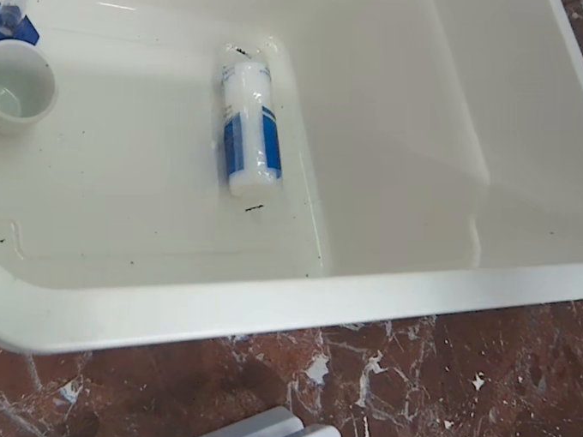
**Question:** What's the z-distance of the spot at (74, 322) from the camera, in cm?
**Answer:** around 12.9 centimeters

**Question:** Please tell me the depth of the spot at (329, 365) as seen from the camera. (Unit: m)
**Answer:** around 0.421 meters

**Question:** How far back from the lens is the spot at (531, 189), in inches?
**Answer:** around 14.0 inches

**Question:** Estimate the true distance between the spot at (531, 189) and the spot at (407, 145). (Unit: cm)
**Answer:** around 7.1 centimeters

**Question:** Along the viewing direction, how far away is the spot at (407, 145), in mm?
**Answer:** around 397 millimeters

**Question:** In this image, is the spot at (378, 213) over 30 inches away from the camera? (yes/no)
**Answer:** no

